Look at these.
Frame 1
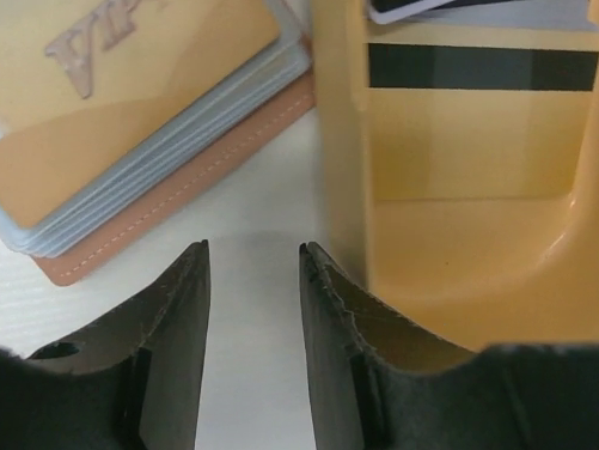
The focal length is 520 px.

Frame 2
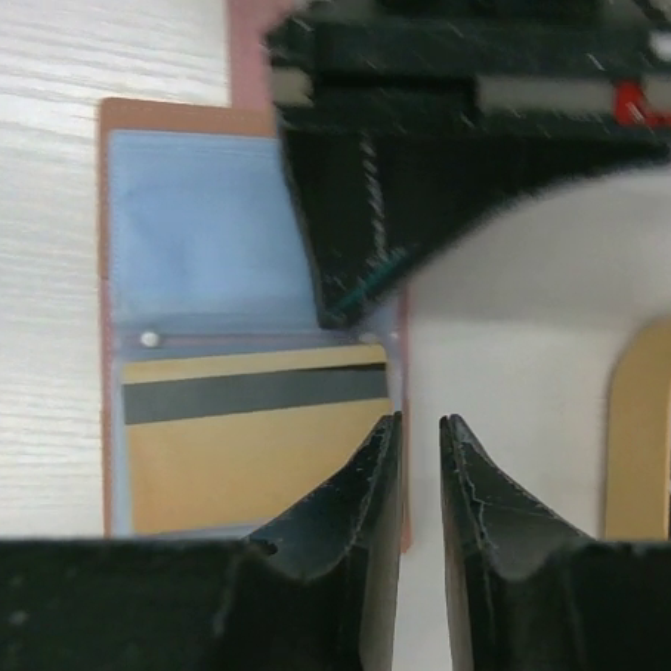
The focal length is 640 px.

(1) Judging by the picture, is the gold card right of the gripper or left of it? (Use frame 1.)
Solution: Left
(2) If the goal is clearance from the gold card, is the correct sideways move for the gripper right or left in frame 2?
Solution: Right
